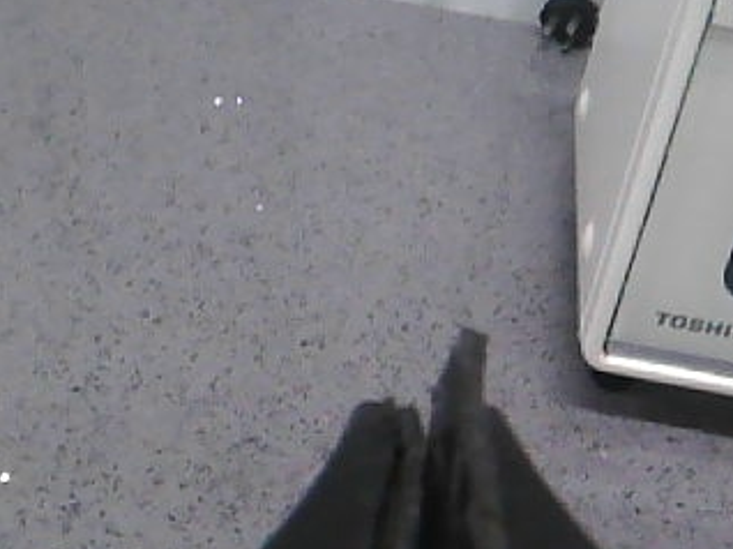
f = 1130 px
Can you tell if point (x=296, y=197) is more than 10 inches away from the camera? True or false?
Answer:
true
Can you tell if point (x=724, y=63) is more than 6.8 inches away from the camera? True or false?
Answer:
true
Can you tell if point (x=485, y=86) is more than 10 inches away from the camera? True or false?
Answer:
true
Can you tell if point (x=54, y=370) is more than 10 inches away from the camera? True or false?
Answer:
true
